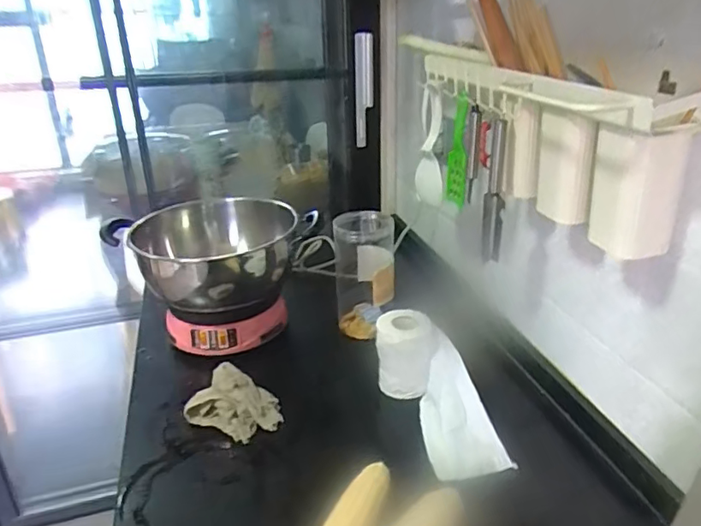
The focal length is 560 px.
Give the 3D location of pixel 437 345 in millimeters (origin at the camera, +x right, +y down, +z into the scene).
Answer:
(122, 115, 768)

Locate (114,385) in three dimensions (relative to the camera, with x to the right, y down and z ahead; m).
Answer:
(-0.851, 0.443, 2.056)

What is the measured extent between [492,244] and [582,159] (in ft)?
0.658

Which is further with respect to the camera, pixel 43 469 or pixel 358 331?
pixel 43 469

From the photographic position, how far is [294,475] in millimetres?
681

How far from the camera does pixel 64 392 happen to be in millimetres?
2084

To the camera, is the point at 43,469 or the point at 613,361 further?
the point at 43,469

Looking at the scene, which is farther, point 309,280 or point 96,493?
point 96,493

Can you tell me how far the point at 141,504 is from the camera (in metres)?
0.664

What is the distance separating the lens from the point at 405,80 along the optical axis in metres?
1.257

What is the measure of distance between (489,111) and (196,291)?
1.668 ft

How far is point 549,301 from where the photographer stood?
796 mm

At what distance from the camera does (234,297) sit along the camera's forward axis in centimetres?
87.6

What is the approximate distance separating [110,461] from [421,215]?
5.421ft

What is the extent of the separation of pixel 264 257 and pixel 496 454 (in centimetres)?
45.5

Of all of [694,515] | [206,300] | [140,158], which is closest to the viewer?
[694,515]

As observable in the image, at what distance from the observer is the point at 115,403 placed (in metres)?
2.058

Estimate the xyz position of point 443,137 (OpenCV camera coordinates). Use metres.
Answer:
(0.163, -0.219, 0.959)

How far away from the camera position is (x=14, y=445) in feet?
6.796

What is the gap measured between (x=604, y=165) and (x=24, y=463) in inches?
88.83

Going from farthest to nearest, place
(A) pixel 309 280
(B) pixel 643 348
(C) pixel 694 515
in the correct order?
(A) pixel 309 280, (B) pixel 643 348, (C) pixel 694 515

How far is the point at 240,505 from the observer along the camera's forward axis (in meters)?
0.652

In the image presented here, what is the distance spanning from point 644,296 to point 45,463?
7.172 ft
